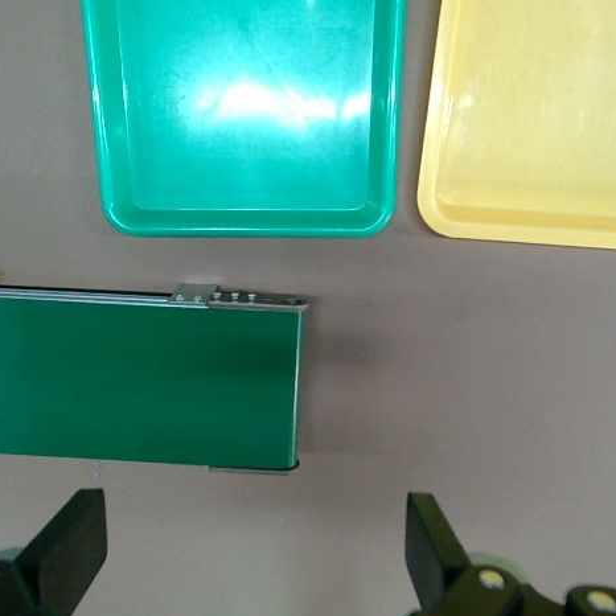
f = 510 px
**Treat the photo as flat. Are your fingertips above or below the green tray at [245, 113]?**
In the photo, the fingertips are below the green tray at [245, 113].

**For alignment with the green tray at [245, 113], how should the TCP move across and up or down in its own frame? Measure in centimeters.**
The gripper should go 2.8 cm to the left and 20.3 cm up.

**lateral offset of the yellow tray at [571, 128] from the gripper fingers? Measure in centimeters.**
Probably 25.0 cm to the right.

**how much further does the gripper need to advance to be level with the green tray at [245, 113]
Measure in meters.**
Approx. 0.299 m.

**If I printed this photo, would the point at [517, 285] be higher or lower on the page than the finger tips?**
The point at [517, 285] is higher in the photo.

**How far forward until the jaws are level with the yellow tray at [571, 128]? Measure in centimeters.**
29.0 cm in the pointing direction.

